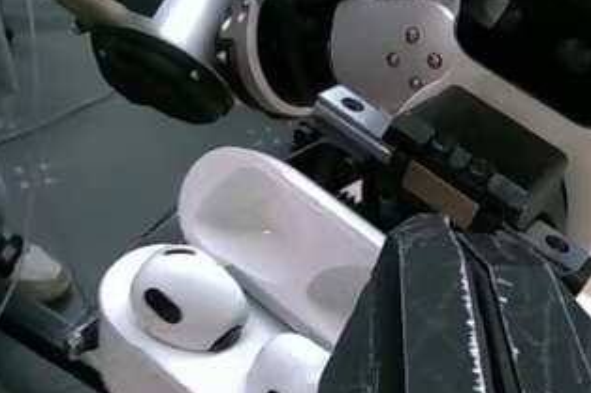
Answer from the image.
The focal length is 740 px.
(1) Looking at this photo, what's the depth of the earbuds? Give it in centimeters. No need to be exact. Leave out the unit.
Solution: 13
(2) How wide must the gripper open to fit around the earbuds? Give it in centimeters. No need to be exact. Leave out the unit.
Solution: 2
